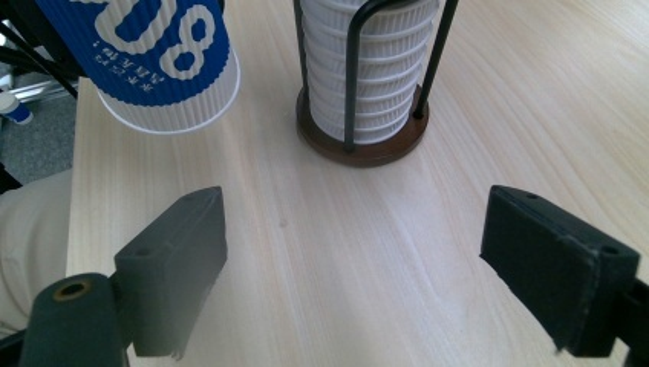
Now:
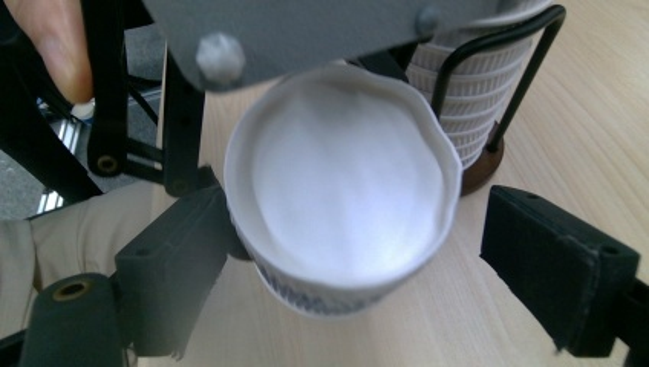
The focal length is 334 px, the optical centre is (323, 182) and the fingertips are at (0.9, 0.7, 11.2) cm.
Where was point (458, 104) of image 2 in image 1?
[373, 66]
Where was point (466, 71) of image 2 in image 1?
[375, 30]
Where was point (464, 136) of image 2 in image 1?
[386, 101]
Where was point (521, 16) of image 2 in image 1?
out of view
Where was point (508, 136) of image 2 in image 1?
[432, 101]
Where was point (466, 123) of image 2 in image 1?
[385, 86]
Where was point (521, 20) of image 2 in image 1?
out of view
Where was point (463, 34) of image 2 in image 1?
out of view
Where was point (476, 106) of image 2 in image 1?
[393, 67]
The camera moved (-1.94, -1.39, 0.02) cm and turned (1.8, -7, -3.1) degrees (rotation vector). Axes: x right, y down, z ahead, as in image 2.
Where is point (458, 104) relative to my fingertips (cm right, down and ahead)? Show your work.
Match in image 1: (373, 66)
Lens distortion: small
Without the rotation = (373, 66) rotated by (-1.8, 7, 3.1) degrees = (421, 79)
Disparity in x = 421 − 458 = -37 px
Pixels from centre = 421 − 323 = 98 px
Depth = (focal length × move right − pixels from centre × move ahead) / disparity = (334 × (-1.94) − 98 × 0.02) / (-37) = (-647.96 − 1.96) / (-37) = -649.92 / (-37) = 17.6 cm
Right of the camera = (x − centre x) × depth / focal length = (458 − 323) × 17.6 / 334 = 7.1 cm
Down from the camera = (y − centre y) × depth / focal length = (104 − 182) × 17.6 / 334 = -4.1 cm
Offset = (right, down, depth) − fingertips = (7.1, -4.1, 17.6) − (0.9, 0.7, 11.2) = (6.2, -4.8, 6.4) cm
Between the fingers? no
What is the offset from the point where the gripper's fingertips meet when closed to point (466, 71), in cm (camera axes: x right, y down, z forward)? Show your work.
Match in image 1: (375, 30)
Lens distortion: small
Without the rotation = (375, 30) rotated by (-1.8, 7, 3.1) degrees = (425, 43)
Disparity in x = 425 − 466 = -41 px
Pixels from centre = 425 − 323 = 102 px
Depth = (focal length × move right − pixels from centre × move ahead) / disparity = (334 × (-1.94) − 102 × 0.02) / (-41) = (-647.96 − 2.04) / (-41) = -650 / (-41) = 15.9 cm
Right of the camera = (x − centre x) × depth / focal length = (466 − 323) × 15.9 / 334 = 6.8 cm
Down from the camera = (y − centre y) × depth / focal length = (71 − 182) × 15.9 / 334 = -5.3 cm
Offset = (right, down, depth) − fingertips = (6.8, -5.3, 15.9) − (0.9, 0.7, 11.2) = (5.9, -6.0, 4.7) cm
Between the fingers? no
